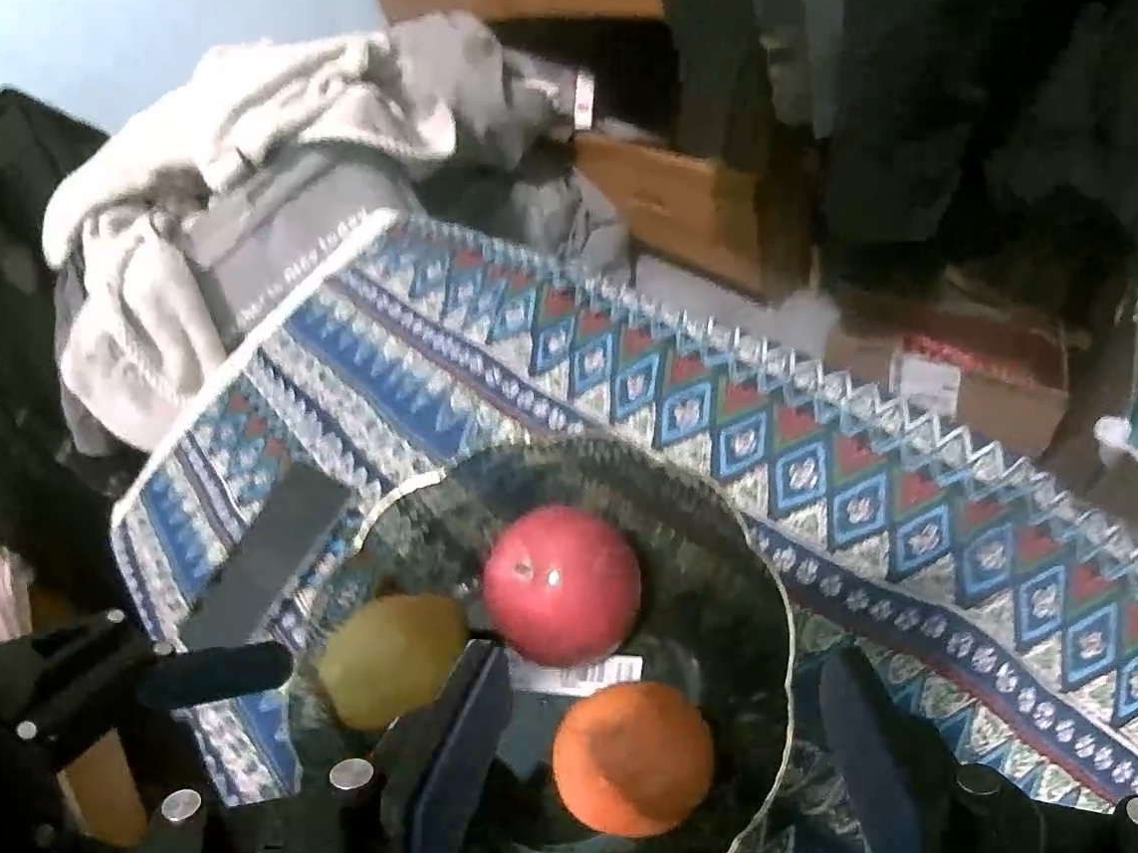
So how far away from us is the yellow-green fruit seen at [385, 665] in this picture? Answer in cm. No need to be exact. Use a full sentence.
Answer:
Measured from the camera, the yellow-green fruit seen at [385, 665] is 25 centimetres away.
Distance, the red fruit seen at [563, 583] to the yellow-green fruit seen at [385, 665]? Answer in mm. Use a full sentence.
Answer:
The vector from the red fruit seen at [563, 583] to the yellow-green fruit seen at [385, 665] has a length of 91 millimetres.
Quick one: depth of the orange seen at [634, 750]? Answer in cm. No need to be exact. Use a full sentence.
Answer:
The range from the camera to the orange seen at [634, 750] is 21 centimetres.
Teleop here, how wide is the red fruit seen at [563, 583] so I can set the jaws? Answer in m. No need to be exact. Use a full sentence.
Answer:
Width-wise, the red fruit seen at [563, 583] comes in at 0.07 metres.
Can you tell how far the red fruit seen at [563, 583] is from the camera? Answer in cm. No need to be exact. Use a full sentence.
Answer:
In this image, the depth of the red fruit seen at [563, 583] is roughly 25 centimetres.
